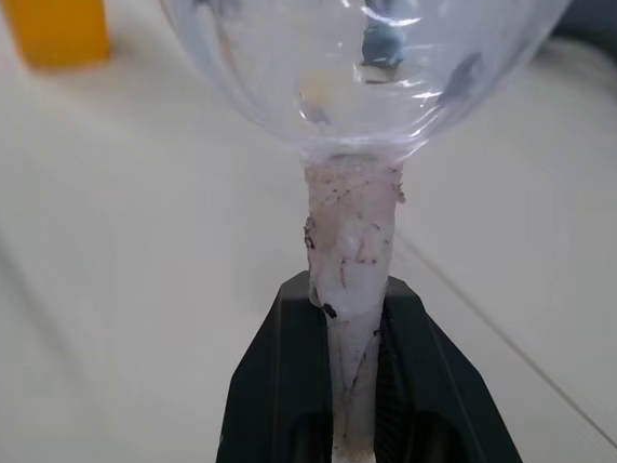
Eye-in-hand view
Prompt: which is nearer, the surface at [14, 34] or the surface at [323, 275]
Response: Pretty sure it's the surface at [323, 275].

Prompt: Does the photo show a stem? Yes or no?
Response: Yes.

